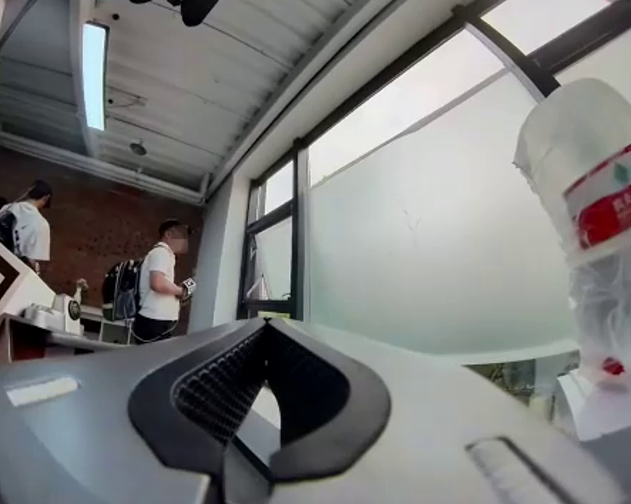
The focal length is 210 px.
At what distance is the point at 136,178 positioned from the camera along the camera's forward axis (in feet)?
6.890

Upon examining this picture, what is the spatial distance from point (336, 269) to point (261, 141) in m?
1.405

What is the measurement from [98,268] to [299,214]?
8.453 feet

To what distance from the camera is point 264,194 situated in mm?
2415

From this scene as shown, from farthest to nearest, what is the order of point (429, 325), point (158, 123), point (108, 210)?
1. point (108, 210)
2. point (158, 123)
3. point (429, 325)

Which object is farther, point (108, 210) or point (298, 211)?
point (108, 210)

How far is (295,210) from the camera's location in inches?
65.57

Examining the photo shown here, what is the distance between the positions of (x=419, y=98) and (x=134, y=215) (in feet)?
10.924

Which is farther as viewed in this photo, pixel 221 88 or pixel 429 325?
pixel 221 88

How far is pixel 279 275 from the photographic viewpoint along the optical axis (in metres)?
1.969

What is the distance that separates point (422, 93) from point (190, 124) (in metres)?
2.153

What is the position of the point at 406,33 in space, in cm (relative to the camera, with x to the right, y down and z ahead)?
(64.7, -129.1, 90.6)

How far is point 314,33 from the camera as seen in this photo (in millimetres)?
1082

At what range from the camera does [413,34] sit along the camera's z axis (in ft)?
2.991

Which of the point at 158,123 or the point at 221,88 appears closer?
the point at 221,88

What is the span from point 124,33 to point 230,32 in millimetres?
881

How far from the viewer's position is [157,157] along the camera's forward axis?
7.084 ft

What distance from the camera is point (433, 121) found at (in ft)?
3.232

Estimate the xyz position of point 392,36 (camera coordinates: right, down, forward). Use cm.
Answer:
(55.4, -128.2, 92.9)

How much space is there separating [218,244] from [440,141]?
7.077ft

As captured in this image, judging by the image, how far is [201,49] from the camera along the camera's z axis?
40.86 inches

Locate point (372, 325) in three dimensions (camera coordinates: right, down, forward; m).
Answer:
(0.303, 0.388, 1.152)

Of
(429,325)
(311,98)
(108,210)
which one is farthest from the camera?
(108,210)
